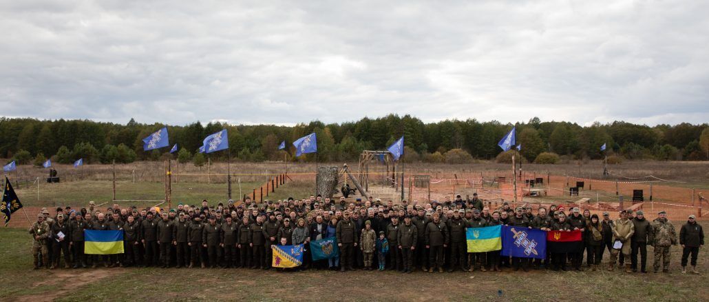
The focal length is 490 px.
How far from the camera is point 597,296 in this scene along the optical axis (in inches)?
402

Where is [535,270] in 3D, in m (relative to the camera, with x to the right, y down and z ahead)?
(4.68, 3.09, 12.80)

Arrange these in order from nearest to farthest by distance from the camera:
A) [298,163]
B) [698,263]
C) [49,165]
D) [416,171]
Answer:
1. [698,263]
2. [49,165]
3. [416,171]
4. [298,163]

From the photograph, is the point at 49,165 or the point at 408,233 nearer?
the point at 408,233

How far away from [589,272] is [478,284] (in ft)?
10.3

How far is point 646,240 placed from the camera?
39.9 ft

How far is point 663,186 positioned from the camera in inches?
1394

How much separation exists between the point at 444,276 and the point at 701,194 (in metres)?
26.4

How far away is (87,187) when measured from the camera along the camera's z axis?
117 ft

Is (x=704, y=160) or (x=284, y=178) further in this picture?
(x=704, y=160)

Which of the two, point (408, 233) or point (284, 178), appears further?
point (284, 178)

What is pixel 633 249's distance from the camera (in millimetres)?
12219

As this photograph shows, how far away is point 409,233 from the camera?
12.6 m

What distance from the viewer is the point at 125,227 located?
13.8m

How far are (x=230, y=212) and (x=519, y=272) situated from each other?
801 cm

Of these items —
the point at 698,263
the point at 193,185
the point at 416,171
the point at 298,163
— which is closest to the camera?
the point at 698,263

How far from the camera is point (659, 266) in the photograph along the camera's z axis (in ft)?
40.5

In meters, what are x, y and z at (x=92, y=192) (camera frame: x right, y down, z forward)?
(-17.00, 2.70, 32.09)

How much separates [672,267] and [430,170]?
4564 centimetres

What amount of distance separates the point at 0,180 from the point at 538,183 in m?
42.1

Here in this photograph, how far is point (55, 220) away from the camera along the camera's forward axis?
1390 centimetres

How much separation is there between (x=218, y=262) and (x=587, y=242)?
9.86m

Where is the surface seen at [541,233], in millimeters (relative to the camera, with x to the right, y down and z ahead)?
(4779, 2103, 12641)
